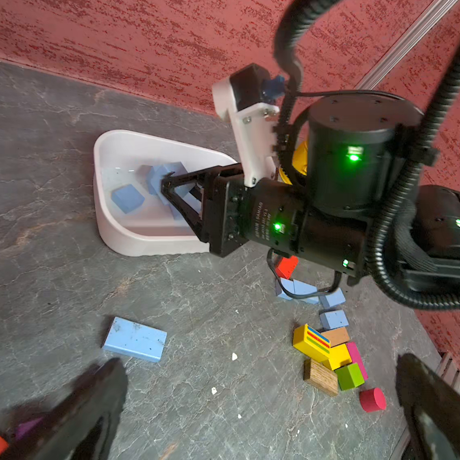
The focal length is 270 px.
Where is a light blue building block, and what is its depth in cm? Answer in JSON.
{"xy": [136, 340], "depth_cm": 29.8}
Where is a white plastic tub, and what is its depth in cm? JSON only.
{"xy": [141, 149], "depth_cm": 40.3}
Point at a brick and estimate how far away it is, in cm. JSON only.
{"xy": [317, 376], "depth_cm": 42.3}
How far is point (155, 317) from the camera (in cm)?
33.6
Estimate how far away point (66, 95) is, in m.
0.427
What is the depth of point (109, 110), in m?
0.466
